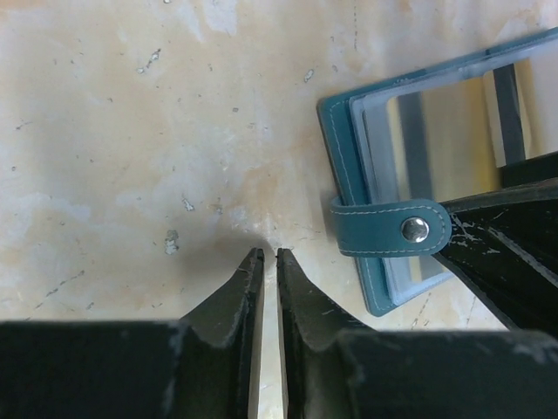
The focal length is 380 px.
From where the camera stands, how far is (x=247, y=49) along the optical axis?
0.142 meters

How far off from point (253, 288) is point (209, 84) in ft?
0.253

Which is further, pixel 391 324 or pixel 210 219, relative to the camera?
pixel 391 324

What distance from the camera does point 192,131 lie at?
13.7cm

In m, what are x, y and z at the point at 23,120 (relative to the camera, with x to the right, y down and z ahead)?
(-0.080, -0.028, 0.115)

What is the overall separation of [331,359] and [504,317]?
111mm

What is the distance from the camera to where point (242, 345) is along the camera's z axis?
0.265 ft

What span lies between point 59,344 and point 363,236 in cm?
12.7

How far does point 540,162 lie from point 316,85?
0.106 meters

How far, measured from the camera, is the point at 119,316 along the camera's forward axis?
0.436 ft

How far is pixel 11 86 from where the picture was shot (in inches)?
4.44

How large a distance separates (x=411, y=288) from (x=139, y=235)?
4.96 inches

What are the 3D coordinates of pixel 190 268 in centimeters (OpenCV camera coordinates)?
(-3.4, 2.2, 14.2)

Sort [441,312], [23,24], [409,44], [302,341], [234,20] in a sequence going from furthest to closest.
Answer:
[441,312] → [409,44] → [234,20] → [23,24] → [302,341]

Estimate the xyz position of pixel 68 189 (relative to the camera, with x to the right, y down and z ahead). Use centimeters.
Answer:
(-7.0, -0.7, 12.2)

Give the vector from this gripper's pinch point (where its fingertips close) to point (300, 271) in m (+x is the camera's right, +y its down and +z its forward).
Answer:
(0.010, 0.000, -0.032)

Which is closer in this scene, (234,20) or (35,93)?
(35,93)

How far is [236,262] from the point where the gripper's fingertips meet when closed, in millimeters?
13

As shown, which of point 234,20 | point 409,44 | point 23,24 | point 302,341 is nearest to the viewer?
point 302,341

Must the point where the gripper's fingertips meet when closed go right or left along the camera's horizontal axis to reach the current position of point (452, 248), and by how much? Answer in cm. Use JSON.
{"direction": "right", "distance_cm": 6.8}

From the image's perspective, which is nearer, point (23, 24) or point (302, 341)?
point (302, 341)

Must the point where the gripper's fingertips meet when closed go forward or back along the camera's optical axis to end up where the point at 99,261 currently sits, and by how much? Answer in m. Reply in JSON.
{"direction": "back", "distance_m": 0.021}

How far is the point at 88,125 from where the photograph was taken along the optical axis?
12.3cm

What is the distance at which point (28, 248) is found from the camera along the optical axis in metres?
0.119

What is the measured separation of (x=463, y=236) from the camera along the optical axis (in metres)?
0.136

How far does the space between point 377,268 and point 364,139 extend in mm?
59

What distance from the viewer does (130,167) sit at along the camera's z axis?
0.129 meters
